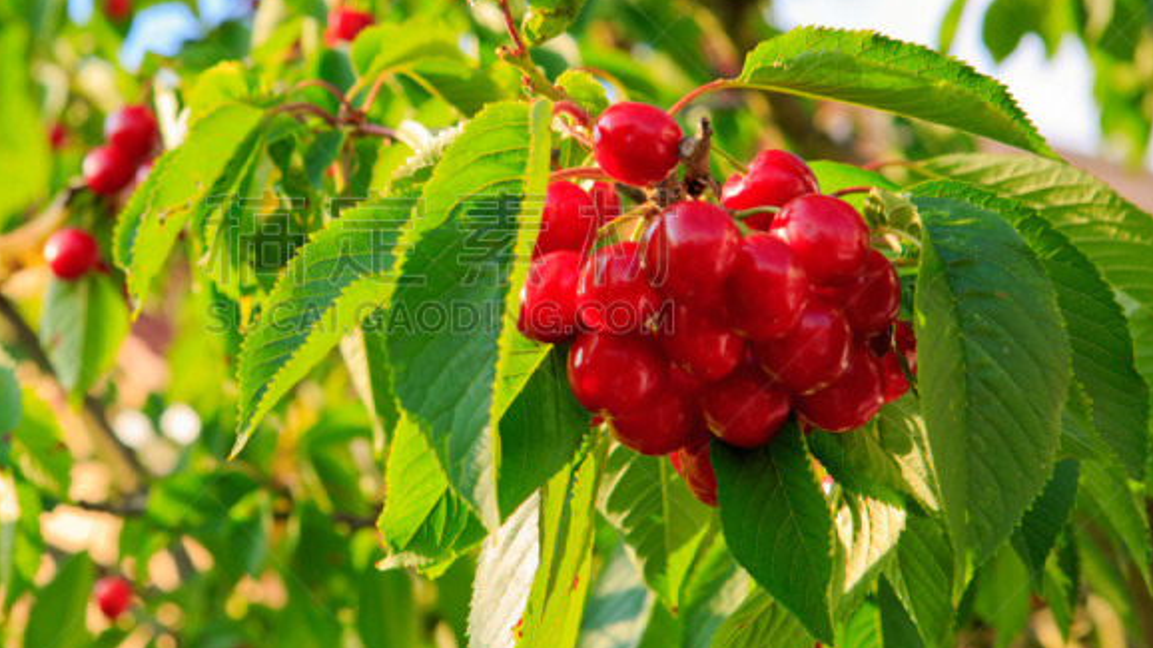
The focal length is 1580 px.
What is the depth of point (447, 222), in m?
0.323
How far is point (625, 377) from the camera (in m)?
0.332
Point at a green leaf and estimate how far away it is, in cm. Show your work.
Location: (471, 292)
Edge pixels: (451, 483), (495, 104)
Apparent size = √((495 − 451)² + (483 − 104)²) = 382 px
Physical size ≈ 7.6 cm
Depth = focal length × physical size ÷ apparent size = 1580 × 7.6 ÷ 382 = 31.4 cm
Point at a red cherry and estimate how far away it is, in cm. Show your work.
Location: (765, 290)
Edge pixels: (759, 339), (770, 236)
Apparent size = √((770 − 759)² + (339 − 236)²) = 104 px
Physical size ≈ 2.1 cm
Depth = focal length × physical size ÷ apparent size = 1580 × 2.1 ÷ 104 = 31.9 cm
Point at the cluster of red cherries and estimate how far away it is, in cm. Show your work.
Location: (713, 304)
Edge pixels: (541, 232), (908, 379)
Apparent size = √((908 − 541)² + (379 − 232)²) = 395 px
Physical size ≈ 8.5 cm
Depth = focal length × physical size ÷ apparent size = 1580 × 8.5 ÷ 395 = 34.0 cm
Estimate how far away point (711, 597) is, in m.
0.458
